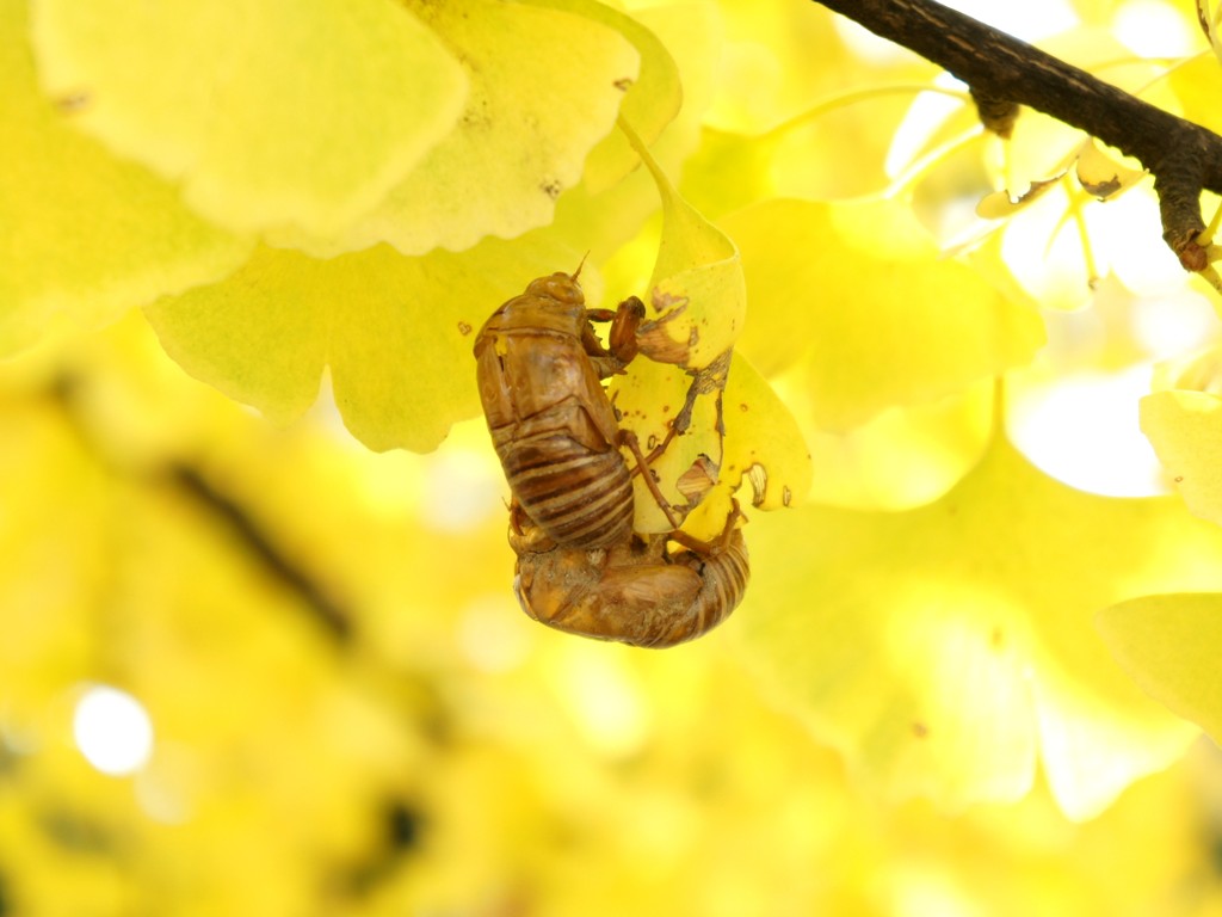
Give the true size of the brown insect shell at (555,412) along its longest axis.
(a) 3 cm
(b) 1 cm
(a)
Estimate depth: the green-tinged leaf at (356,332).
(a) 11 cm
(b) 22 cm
(b)
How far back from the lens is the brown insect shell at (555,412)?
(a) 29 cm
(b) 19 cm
(b)
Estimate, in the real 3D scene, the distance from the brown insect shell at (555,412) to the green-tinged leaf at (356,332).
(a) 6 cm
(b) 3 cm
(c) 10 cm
(b)
